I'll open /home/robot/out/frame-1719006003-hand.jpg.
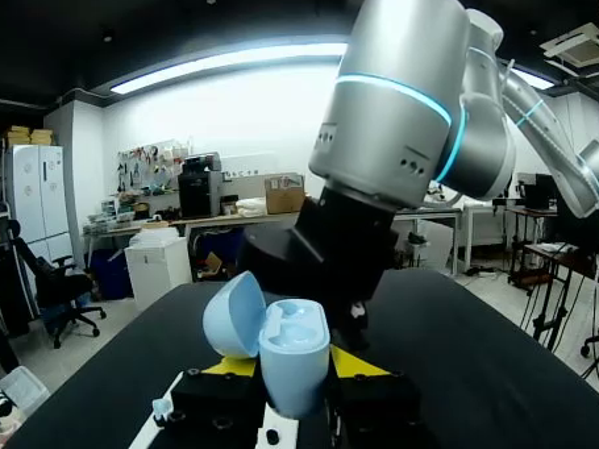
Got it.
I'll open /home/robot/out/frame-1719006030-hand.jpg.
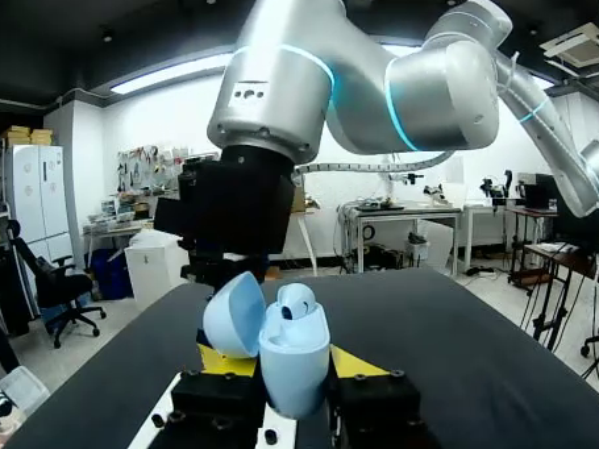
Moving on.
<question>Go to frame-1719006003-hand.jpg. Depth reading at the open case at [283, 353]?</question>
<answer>Around 0.08 m</answer>
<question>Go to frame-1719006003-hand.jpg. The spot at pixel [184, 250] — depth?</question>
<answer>Around 2.30 m</answer>
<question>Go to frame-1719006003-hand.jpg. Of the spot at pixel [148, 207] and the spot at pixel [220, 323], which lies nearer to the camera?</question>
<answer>The spot at pixel [220, 323]</answer>
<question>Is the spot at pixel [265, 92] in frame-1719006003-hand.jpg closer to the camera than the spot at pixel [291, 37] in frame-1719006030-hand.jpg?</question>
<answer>No</answer>
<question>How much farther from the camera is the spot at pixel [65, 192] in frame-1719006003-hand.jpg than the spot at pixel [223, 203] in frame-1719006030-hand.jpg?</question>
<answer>2.35 m</answer>
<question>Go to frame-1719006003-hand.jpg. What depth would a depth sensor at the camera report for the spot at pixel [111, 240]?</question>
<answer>Around 3.01 m</answer>
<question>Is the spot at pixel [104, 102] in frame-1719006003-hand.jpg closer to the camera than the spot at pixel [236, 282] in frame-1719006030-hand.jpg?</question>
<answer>No</answer>
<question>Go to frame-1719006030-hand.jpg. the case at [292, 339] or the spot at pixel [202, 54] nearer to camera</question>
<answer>The case at [292, 339]</answer>
